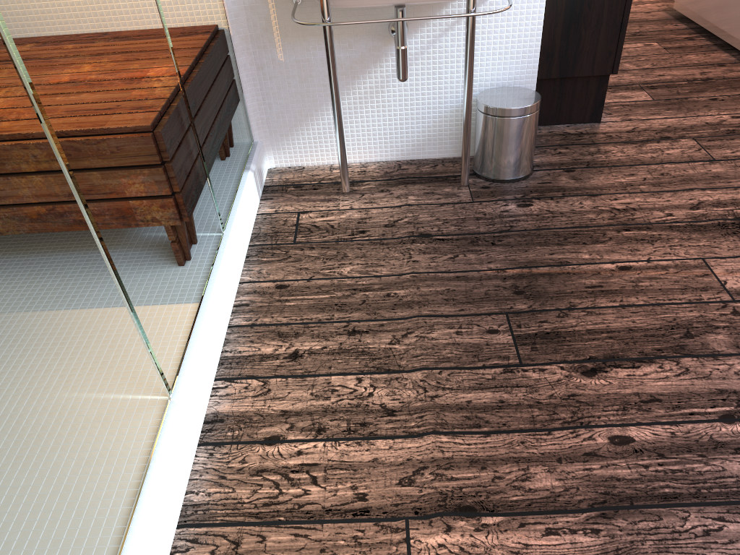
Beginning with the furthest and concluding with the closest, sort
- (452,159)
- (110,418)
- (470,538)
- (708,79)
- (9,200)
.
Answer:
1. (708,79)
2. (452,159)
3. (470,538)
4. (110,418)
5. (9,200)

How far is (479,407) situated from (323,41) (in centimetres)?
143

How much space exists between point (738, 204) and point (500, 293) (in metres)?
0.93

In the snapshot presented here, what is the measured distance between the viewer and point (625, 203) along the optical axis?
7.02 feet

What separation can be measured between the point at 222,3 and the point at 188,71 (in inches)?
22.8

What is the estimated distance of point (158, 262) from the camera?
1328mm

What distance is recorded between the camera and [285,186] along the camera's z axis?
2.39 metres

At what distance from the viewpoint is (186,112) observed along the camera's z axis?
5.24 ft

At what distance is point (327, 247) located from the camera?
2.03 m

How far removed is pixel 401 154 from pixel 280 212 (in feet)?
1.88

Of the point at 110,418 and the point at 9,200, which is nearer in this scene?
the point at 9,200

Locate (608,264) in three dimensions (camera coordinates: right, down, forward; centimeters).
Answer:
(69, -11, 186)

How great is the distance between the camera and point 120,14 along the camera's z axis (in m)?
1.23

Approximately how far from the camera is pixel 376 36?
221cm

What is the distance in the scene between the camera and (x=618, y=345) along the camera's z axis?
5.22ft

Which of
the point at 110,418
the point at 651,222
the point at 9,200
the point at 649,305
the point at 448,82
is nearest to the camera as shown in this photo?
the point at 9,200

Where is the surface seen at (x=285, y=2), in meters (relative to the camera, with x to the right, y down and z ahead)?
(-0.28, -1.00, 2.13)

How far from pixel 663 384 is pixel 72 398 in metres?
1.24

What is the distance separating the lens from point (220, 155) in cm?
190

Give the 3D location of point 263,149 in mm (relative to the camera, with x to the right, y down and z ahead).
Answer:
(-407, -585, 2445)

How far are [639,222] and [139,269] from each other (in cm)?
154

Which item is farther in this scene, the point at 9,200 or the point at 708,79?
the point at 708,79

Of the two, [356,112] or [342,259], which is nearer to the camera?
[342,259]
